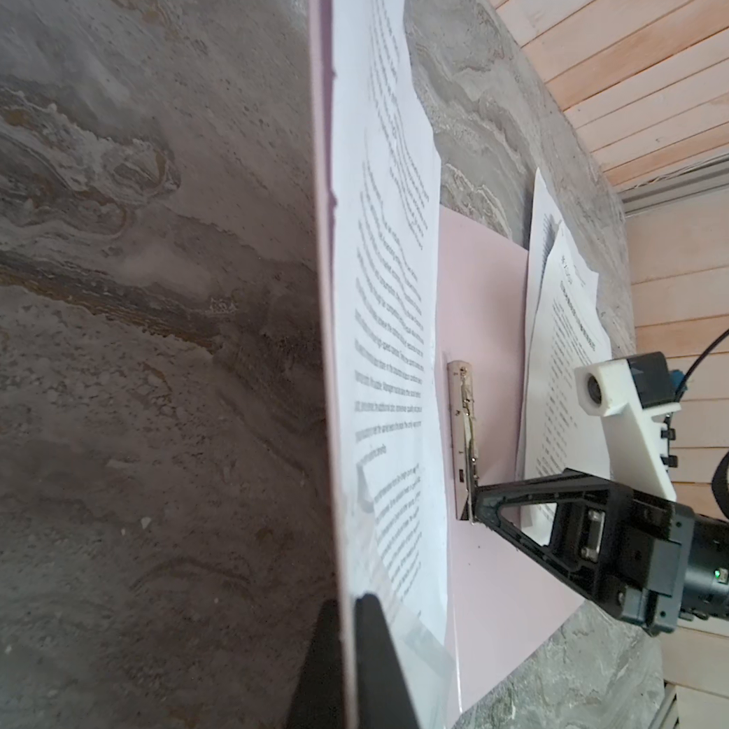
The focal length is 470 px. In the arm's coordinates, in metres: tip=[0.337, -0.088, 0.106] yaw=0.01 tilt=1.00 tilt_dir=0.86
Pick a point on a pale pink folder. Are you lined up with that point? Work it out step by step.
Pale pink folder: at (509, 602)
Going straight down, the gripper lands at: (138, 564)
Error right in the picture: about 0.278 m
Error up in the picture: about -0.061 m
Picture right, in the arm's axes = (cos(yaw), sin(yaw)) = (cos(0.01), sin(0.01)) = (1.000, 0.010)
Picture up, in the arm's axes = (-sin(yaw), cos(yaw)) = (-0.010, 1.000)
Move = error right * picture right + error up * picture up = 0.278 * (1.000, 0.010) + (-0.061) * (-0.010, 1.000) = (0.279, -0.058) m
New position = tip + move = (0.337, -0.088) + (0.279, -0.058) = (0.616, -0.146) m
Distance to move = sqrt(0.279^2 + (-0.058)^2) = 0.285 m
Lined up (within 0.02 m)? 0.285 >= 0.02, so no
